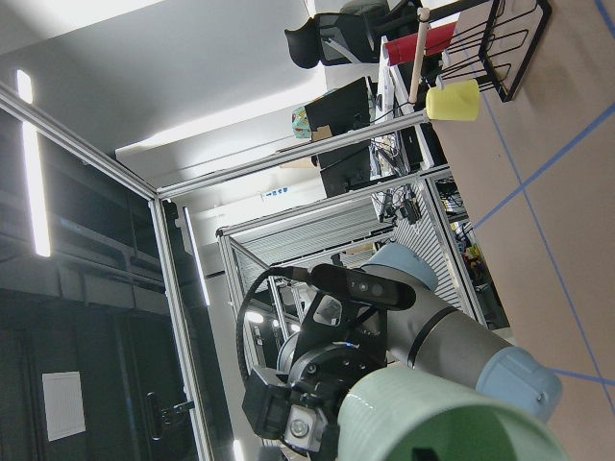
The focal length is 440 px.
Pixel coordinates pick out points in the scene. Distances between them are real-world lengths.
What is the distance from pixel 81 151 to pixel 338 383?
3.234 ft

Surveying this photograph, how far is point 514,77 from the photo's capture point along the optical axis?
81.0 centimetres

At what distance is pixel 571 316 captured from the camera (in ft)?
2.93

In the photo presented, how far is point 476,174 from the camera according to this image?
118.6 centimetres

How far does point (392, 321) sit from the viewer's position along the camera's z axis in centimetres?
41.7

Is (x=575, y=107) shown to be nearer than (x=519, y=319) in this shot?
Yes

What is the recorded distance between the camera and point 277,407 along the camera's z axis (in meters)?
0.28

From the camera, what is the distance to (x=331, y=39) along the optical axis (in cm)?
307.7

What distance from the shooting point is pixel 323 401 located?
0.28m

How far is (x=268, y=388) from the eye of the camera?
0.931ft

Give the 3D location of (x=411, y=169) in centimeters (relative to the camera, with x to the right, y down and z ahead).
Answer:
(51.2, -29.2, 218.5)

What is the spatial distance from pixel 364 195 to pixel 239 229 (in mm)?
623

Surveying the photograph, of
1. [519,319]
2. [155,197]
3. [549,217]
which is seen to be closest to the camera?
[549,217]

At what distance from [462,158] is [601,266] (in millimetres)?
577

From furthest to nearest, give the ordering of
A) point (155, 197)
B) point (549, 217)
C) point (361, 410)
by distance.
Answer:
point (155, 197) → point (549, 217) → point (361, 410)

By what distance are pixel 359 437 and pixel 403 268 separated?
28.5 centimetres

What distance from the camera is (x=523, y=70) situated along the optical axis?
0.78 meters

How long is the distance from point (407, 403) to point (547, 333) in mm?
1012

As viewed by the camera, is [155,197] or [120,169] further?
[155,197]

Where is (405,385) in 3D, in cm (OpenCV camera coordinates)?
(4.3, 7.0, 19.6)

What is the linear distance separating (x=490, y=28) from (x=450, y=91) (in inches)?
6.79

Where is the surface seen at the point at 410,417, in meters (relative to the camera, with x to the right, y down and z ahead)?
(0.041, 0.075, 0.176)

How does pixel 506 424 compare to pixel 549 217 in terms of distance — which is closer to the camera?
pixel 506 424
